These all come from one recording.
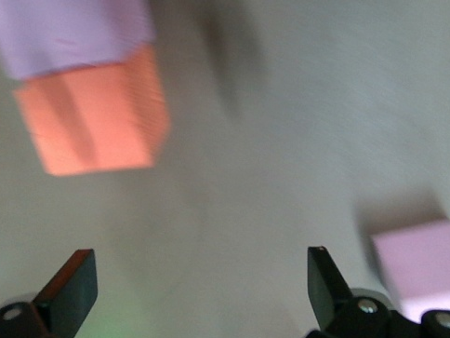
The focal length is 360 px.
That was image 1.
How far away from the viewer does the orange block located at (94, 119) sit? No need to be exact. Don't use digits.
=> nineteen centimetres
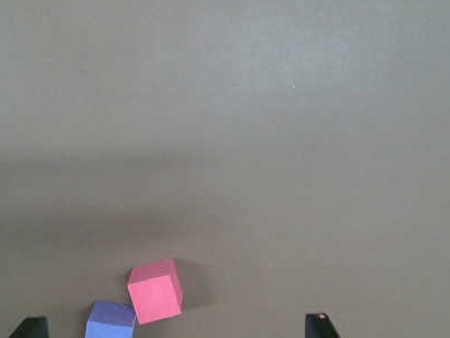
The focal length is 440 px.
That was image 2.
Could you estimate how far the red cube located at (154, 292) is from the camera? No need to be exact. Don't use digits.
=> fifty-eight centimetres
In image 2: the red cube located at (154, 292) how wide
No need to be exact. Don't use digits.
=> seven centimetres
